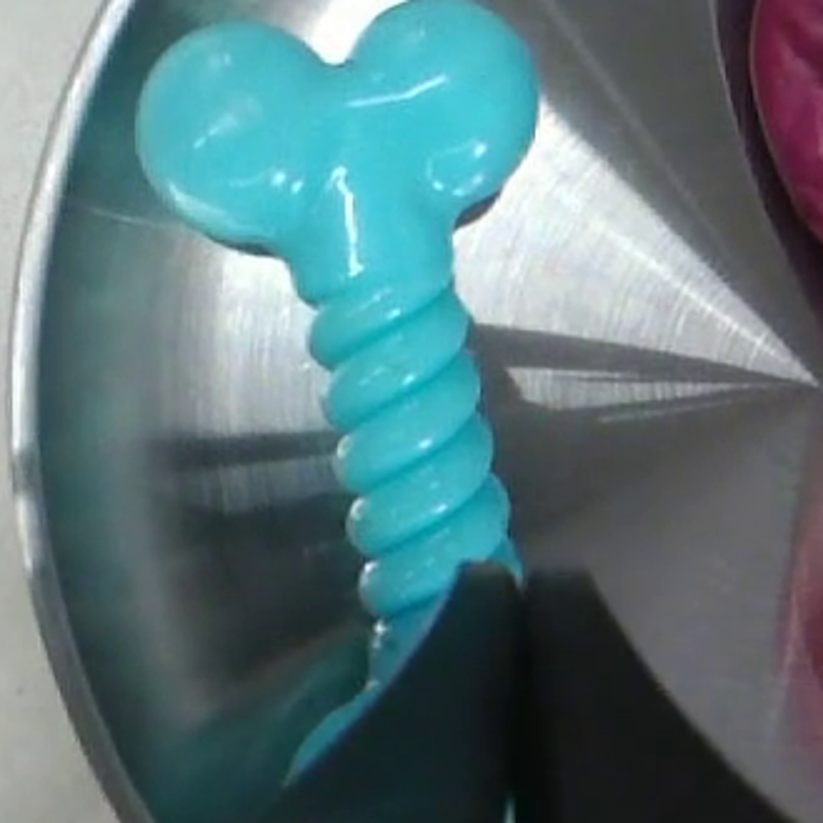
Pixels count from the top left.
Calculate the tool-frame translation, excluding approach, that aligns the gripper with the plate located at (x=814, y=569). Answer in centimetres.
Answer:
right 5.6 and down 4.1
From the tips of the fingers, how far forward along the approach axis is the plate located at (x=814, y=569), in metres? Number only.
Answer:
0.090
